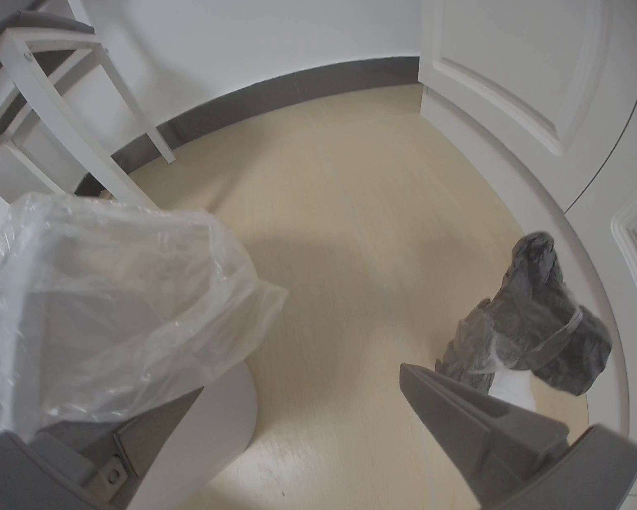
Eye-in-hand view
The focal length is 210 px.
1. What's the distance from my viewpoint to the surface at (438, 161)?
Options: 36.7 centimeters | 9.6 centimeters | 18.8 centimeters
36.7 centimeters
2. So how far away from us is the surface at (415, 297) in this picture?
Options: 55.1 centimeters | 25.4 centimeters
25.4 centimeters
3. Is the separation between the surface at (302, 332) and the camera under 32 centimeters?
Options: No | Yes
Yes
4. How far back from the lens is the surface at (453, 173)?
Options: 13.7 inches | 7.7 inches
13.7 inches
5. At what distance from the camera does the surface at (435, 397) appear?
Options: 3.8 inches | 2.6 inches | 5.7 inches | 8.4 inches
2.6 inches
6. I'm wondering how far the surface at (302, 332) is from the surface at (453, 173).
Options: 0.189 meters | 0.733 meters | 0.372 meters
0.372 meters
